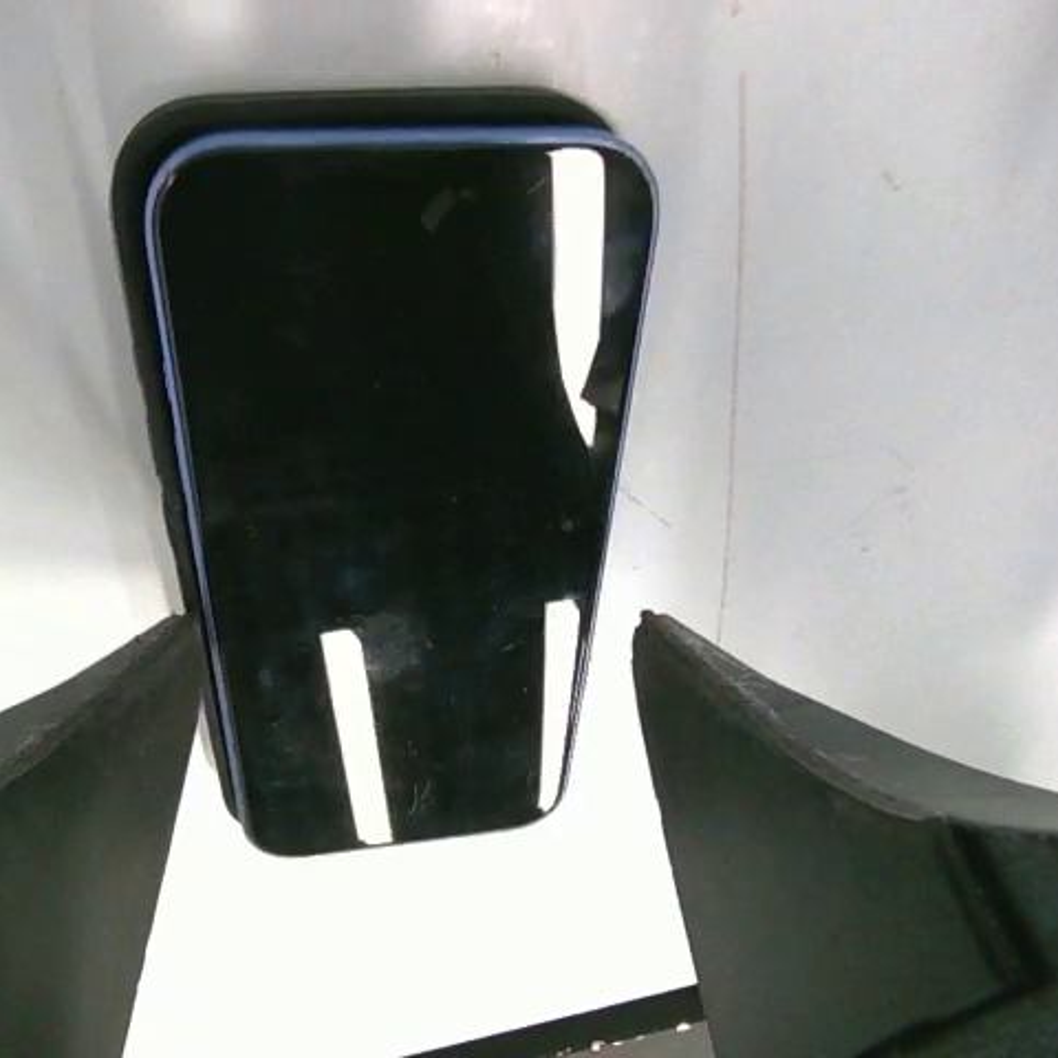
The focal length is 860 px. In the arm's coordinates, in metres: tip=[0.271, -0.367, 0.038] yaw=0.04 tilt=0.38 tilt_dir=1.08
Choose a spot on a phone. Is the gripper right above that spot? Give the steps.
Phone: at (400, 309)
Spot straight below the gripper: (407, 604)
Error right in the picture ~ -0.001 m
Error up in the picture ~ 0.055 m
Picture right, in the arm's axes = (cos(yaw), sin(yaw)) = (cos(0.04), sin(0.04)) = (0.999, 0.040)
Picture up, in the arm's axes = (-sin(yaw), cos(yaw)) = (-0.040, 0.999)
Move = error right * picture right + error up * picture up = -0.001 * (0.999, 0.040) + 0.055 * (-0.040, 0.999) = (-0.003, 0.055) m
Goal = tip + move = (0.271, -0.367) + (-0.003, 0.055) = (0.268, -0.312) m
Length of the move = sqrt((-0.003)**2 + 0.055**2) = 0.055 m
Lined up (within 0.02 m)? 0.055 >= 0.02, so no
